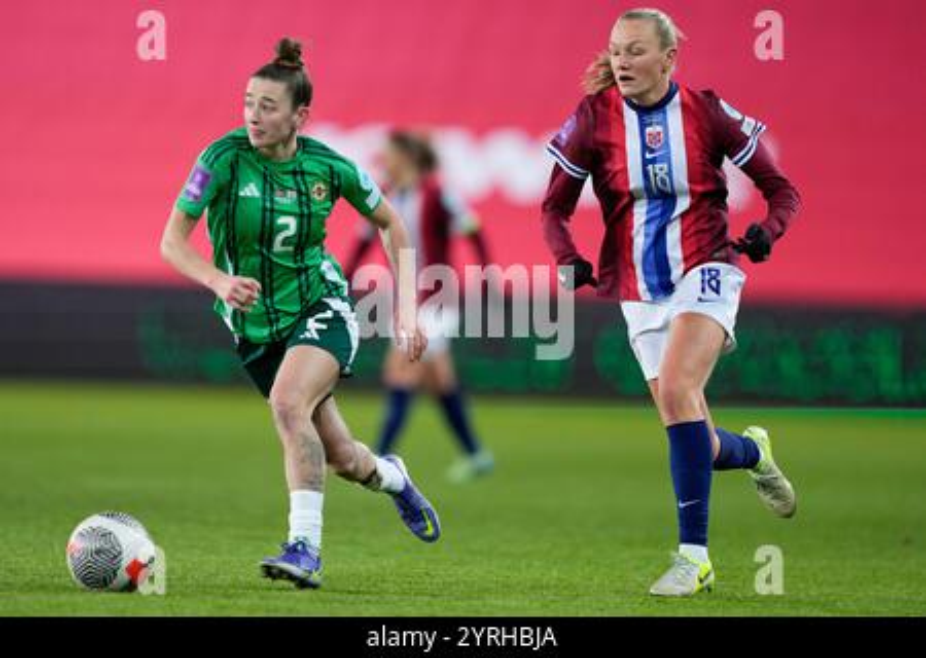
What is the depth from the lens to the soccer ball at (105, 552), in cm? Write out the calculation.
Edges: (65, 551), (157, 551)
Actual span parallel to the image plane ≈ 32.1 cm
Apparent span = 157 − 65 = 92 px
Focal length ≈ 3670 px
Distance = focal length × actual span ÷ apparent span = 3670 × 32.1 ÷ 92 = 1280.5 cm
